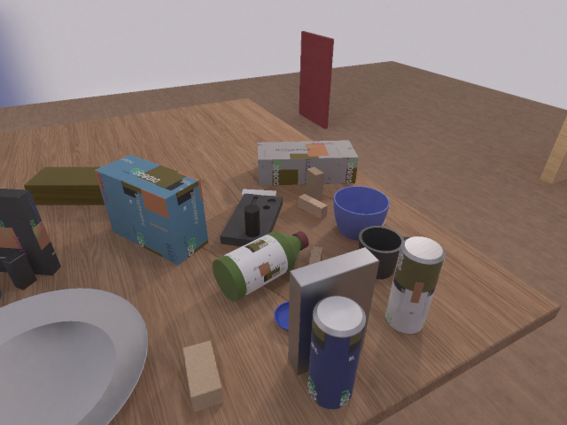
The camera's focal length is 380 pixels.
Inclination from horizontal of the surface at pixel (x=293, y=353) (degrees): 90 deg
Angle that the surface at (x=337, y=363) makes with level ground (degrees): 90 deg
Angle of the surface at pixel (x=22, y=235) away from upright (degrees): 0 deg
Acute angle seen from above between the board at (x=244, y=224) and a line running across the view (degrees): 79 deg
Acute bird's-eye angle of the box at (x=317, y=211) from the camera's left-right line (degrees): 46 deg
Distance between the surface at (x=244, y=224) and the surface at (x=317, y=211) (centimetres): 15.1 centimetres
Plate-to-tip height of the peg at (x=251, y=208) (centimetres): 5.2 centimetres
